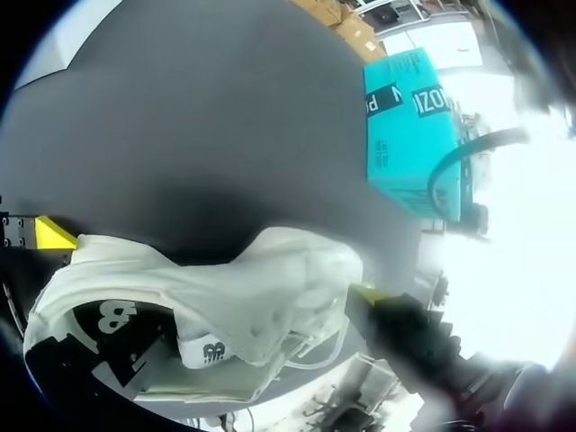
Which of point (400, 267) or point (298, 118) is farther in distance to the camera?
point (400, 267)

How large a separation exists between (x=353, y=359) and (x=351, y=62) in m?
3.026

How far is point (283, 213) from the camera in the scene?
7.61 inches

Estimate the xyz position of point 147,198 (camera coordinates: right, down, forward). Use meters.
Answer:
(-0.103, -0.015, 0.118)

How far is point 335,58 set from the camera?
0.773ft

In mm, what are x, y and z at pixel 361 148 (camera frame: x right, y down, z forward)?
(129, -112, 275)

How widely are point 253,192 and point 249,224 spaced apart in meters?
0.030

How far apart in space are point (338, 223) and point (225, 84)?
0.216m

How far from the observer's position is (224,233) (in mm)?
159

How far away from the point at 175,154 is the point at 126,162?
4.3 cm

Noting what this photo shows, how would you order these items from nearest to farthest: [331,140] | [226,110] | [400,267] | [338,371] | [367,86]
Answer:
[226,110] < [331,140] < [367,86] < [400,267] < [338,371]

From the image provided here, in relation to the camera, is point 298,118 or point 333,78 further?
point 333,78

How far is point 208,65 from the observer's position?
0.424 feet

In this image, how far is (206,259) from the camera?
5.91 inches

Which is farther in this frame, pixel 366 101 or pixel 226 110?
pixel 366 101

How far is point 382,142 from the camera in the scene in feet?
0.847

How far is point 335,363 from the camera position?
0.992 ft

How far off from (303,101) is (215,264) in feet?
0.678

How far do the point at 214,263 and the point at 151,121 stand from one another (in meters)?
0.133

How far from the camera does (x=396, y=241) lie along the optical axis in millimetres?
395

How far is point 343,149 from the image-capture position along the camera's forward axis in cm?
24.7

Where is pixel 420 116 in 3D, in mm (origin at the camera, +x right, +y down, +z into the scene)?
(209, -153, 198)

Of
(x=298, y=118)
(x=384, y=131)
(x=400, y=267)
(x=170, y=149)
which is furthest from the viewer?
(x=400, y=267)
